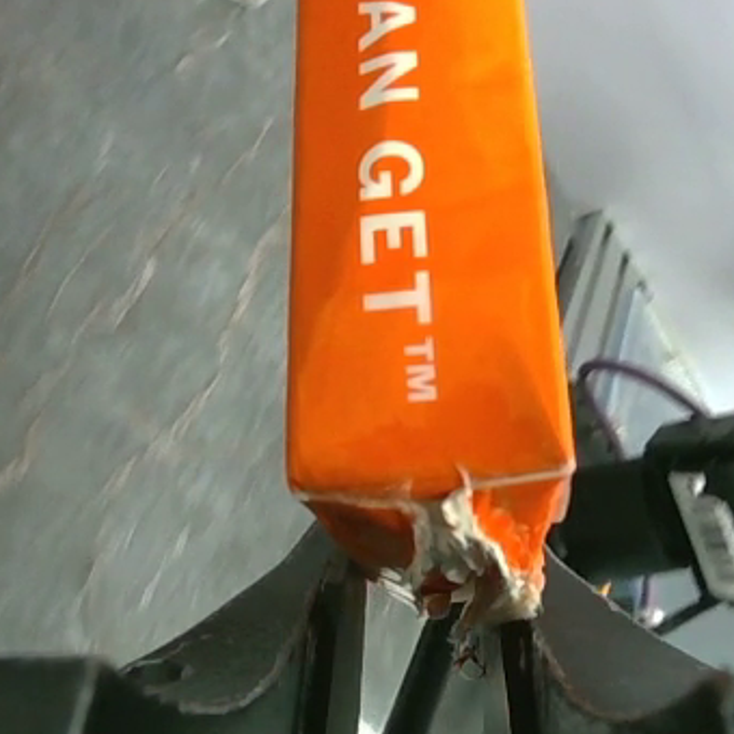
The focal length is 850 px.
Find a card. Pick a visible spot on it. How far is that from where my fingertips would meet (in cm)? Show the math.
Where the fingertips would meet: at (424, 512), depth ≈ 14.9 cm
Card: at (422, 210), depth ≈ 7.6 cm
Forward = object depth − fingertip depth = 7.6 − 14.9 = -7.3 cm
Right of the fingertips ≈ 0.1 cm
Down from the fingertips ≈ -3.6 cm
Straight-line distance = √(forward² + right² + down²) = √((-7.3)² + 0.1² + (-3.6)²) = 8.1 cm
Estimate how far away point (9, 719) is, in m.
0.033
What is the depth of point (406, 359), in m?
0.073
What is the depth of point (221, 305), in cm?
30.9
